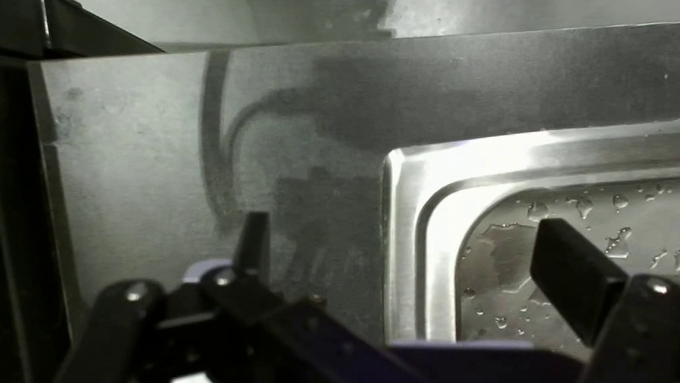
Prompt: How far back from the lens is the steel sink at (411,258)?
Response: about 28.4 cm

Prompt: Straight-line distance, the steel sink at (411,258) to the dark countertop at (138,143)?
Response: about 16.3 cm

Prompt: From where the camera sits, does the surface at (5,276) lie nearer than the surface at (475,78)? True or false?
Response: true

